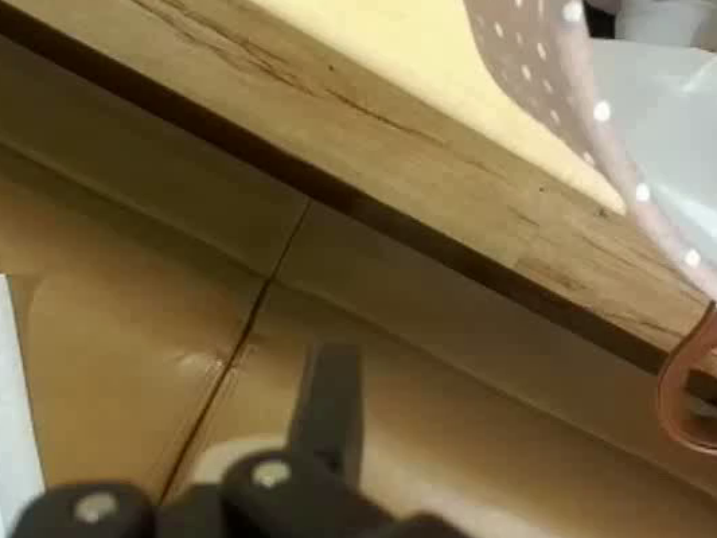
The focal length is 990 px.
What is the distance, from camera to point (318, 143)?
1134 mm

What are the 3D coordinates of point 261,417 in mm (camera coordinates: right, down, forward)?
(-81, 127, 850)

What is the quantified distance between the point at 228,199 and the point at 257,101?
176 millimetres

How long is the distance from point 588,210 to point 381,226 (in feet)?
0.797

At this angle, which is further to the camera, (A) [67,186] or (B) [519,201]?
(B) [519,201]

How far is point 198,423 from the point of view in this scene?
86.4cm

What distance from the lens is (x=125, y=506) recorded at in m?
0.110

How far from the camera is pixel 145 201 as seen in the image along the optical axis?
0.927 metres

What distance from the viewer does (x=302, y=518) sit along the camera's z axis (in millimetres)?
108

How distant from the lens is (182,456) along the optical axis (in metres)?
0.885

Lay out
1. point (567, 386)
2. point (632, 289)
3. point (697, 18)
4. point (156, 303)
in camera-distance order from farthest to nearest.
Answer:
point (632, 289) > point (567, 386) > point (156, 303) > point (697, 18)

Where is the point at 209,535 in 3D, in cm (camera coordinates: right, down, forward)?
(-1.7, 3.0, 11.4)

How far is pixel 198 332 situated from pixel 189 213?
15.2cm

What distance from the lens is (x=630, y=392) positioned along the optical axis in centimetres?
104.3

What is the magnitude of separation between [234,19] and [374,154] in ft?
0.687

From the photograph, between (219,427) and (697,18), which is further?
(219,427)

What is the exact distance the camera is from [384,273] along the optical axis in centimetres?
101.3

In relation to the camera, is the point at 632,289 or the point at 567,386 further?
the point at 632,289

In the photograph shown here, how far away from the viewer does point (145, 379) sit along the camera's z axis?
85.1 centimetres

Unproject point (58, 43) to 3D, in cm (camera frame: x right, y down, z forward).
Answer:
(-32.9, -24.9, 113.0)

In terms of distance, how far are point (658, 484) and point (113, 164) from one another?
0.603 metres

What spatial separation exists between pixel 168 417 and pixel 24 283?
6.39 inches

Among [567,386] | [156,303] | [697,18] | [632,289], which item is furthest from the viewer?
[632,289]
